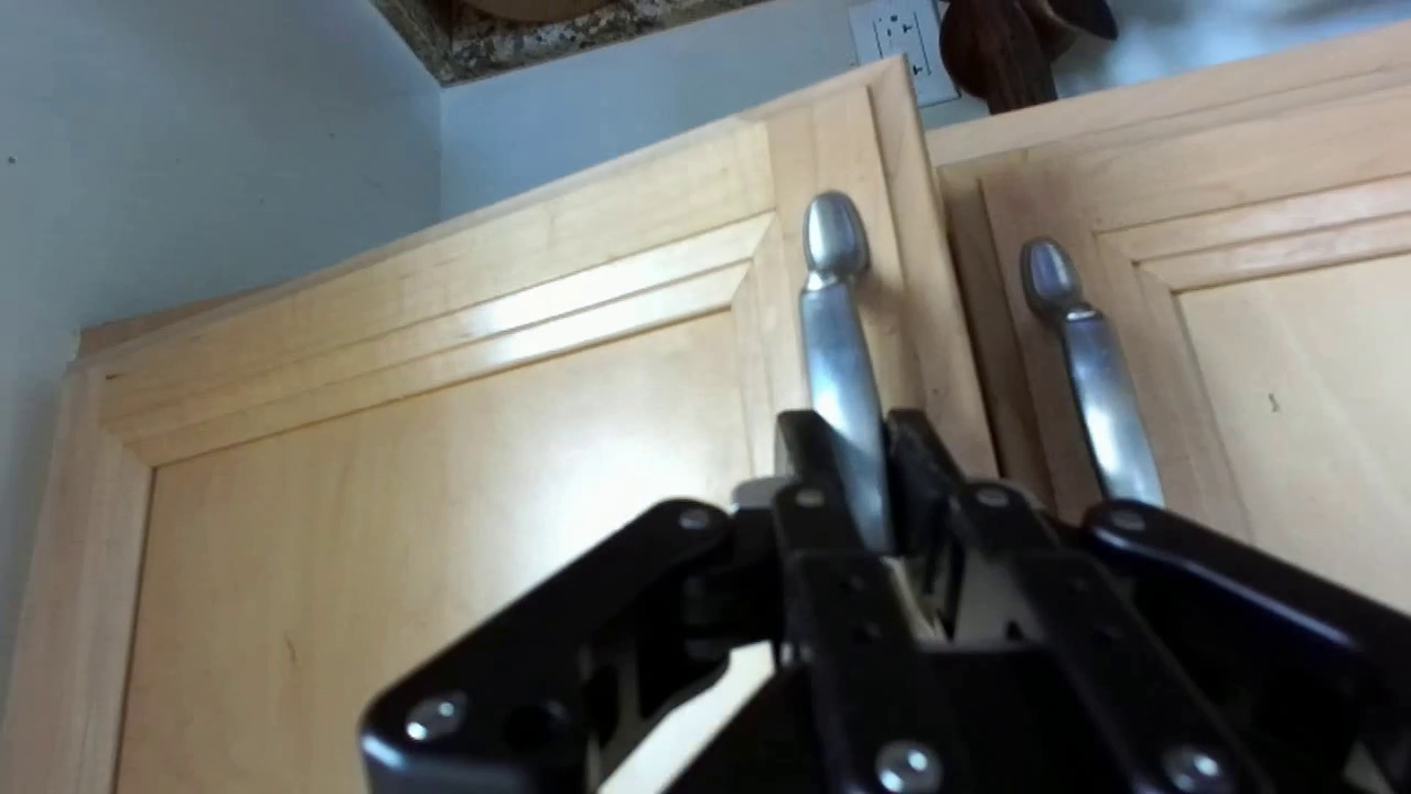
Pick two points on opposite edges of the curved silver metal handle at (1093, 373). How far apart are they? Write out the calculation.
Actual size ≈ 1.4 cm
Endpoints: (1070, 383), (1124, 361)
Size in pixels = √((1124 − 1070)² + (383 − 361)²) = 58 px
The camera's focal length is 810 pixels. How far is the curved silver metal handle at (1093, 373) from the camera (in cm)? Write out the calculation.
Depth = focal length × actual size ÷ size in pixels = 810 × 1.4 ÷ 58 = 19.6 cm
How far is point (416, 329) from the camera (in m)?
0.272
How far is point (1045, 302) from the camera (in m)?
0.224
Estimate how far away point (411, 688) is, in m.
0.086
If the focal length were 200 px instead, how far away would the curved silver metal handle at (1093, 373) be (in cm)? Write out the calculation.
Depth = focal length × actual size ÷ size in pixels = 200 × 1.4 ÷ 58 = 4.8 cm
